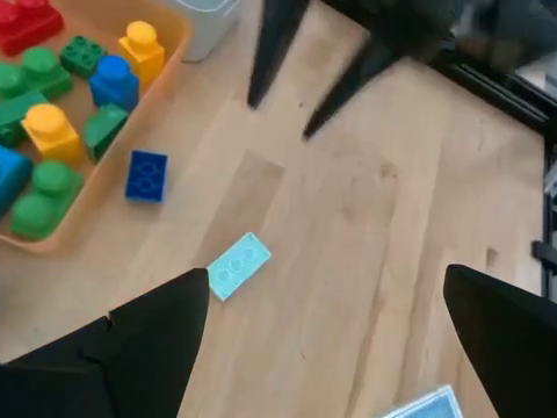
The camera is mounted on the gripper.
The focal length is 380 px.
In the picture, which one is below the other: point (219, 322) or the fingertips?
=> In the picture, point (219, 322) is below the fingertips.
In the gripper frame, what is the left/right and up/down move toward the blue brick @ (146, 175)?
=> Move the gripper 14.1 centimeters left and 2.9 centimeters down.
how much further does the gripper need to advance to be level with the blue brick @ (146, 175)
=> Roughly 23.4 centimeters ahead of the tips.
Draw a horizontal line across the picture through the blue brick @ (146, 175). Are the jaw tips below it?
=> Yes.
